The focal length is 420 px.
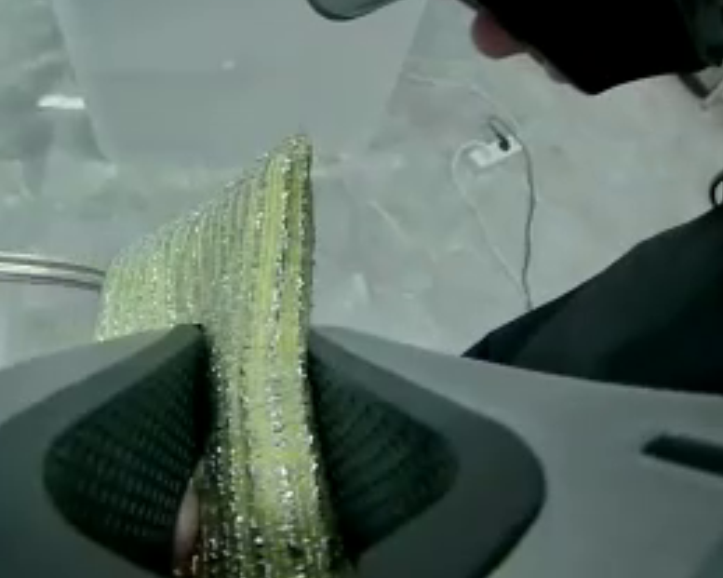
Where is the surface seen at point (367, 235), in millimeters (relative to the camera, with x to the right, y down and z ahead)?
(16, -132, 1097)

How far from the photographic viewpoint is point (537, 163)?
1370 millimetres

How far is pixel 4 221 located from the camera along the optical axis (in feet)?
2.613

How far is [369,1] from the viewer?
0.285 ft

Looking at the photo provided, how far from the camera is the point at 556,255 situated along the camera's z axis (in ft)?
4.162

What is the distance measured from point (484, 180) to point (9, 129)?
142.1 centimetres

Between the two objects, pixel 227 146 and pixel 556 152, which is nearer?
pixel 227 146

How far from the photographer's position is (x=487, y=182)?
50.19 inches

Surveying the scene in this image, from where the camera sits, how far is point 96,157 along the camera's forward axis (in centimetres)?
92.2

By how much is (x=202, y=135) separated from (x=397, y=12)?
54.0 cm

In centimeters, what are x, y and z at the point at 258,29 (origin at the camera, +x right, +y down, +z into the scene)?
(-17.9, -47.8, 66.5)

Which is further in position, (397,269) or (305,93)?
(397,269)

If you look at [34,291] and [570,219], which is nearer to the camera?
[34,291]

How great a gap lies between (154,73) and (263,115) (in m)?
0.285

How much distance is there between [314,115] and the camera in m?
0.960

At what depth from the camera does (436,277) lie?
1119 millimetres

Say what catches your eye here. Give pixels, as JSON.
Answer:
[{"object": "cloth", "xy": [255, 372]}]

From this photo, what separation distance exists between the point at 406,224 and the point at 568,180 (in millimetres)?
651
